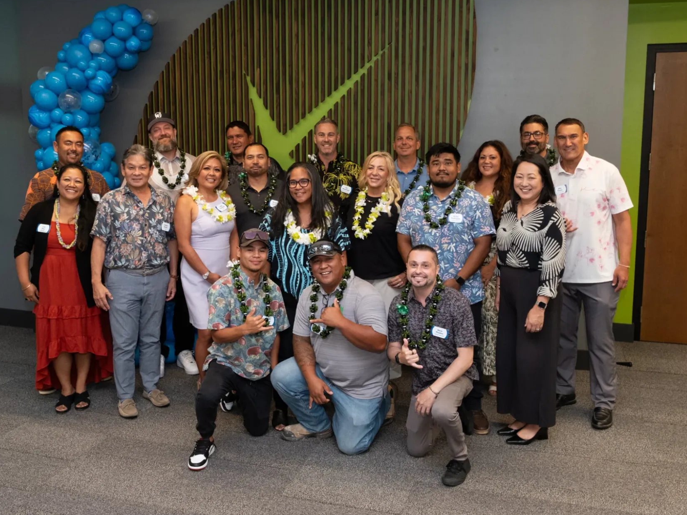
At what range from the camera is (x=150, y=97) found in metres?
5.76

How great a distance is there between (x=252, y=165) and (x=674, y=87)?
3392mm

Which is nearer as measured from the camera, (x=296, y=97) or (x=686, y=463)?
(x=686, y=463)

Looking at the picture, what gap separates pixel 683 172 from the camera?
558cm

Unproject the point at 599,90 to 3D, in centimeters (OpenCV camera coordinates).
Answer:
(174, -113, 488)

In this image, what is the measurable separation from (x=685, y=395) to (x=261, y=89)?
3688 millimetres

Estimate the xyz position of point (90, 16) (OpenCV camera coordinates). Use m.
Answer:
(-2.09, -1.99, 5.77)

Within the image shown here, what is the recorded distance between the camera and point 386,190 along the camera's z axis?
14.0ft

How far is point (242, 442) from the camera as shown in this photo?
383cm

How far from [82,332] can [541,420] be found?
2691mm

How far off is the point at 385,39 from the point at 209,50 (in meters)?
1.43

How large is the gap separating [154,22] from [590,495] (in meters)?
4.50

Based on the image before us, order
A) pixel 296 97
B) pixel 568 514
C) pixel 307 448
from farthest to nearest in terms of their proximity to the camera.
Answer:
pixel 296 97, pixel 307 448, pixel 568 514

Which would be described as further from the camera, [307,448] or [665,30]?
[665,30]

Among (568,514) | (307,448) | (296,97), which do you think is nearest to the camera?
(568,514)

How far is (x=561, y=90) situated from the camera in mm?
4947

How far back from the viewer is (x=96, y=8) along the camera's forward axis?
5.72 m

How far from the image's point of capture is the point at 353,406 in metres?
3.67

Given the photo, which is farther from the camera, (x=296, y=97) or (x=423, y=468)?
(x=296, y=97)

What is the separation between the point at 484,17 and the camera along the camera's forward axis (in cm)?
502

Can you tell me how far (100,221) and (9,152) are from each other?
272 centimetres

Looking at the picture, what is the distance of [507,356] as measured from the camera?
3771 mm

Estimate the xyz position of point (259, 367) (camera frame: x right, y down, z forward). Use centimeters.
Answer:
(-45, 59, 380)
